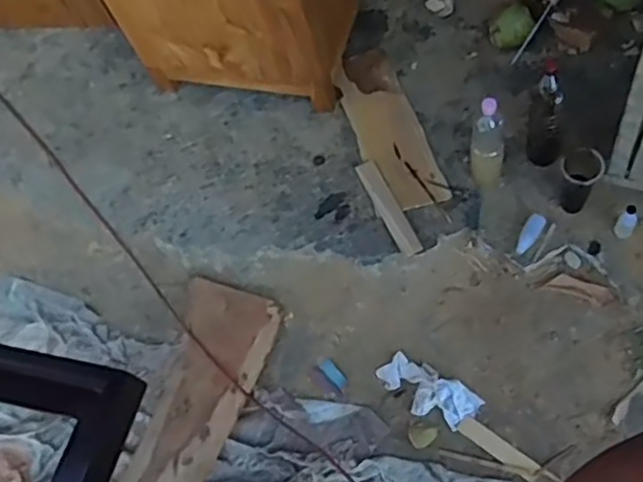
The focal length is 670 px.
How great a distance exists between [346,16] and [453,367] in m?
0.937

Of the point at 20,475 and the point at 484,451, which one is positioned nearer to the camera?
the point at 484,451

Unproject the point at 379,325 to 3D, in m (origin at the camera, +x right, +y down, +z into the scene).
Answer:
(0.142, 0.202, 1.582)

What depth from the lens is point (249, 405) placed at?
155.5 centimetres

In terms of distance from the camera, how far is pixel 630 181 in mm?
1401

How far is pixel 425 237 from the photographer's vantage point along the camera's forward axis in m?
1.580

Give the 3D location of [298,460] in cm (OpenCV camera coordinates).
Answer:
(-4.5, 48.3, 148.2)

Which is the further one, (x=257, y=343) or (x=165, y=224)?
(x=165, y=224)

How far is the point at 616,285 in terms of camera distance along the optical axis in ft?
4.686

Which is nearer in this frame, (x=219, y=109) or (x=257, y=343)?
(x=257, y=343)

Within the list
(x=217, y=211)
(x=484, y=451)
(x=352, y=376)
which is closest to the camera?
(x=484, y=451)

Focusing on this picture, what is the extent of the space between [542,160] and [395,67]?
488 mm

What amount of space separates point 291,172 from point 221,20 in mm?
374

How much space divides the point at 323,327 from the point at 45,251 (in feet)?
2.433

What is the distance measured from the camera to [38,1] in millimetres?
2035

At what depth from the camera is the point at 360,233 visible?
1620 millimetres

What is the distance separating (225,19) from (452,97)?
0.583m

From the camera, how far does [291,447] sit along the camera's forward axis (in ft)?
4.920

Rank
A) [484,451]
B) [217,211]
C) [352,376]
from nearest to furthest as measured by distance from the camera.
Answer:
[484,451] → [352,376] → [217,211]

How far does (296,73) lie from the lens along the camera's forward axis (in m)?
1.687

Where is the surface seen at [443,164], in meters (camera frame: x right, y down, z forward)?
(0.307, -0.187, 1.648)

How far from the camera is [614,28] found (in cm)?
172.5

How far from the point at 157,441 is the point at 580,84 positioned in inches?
51.56
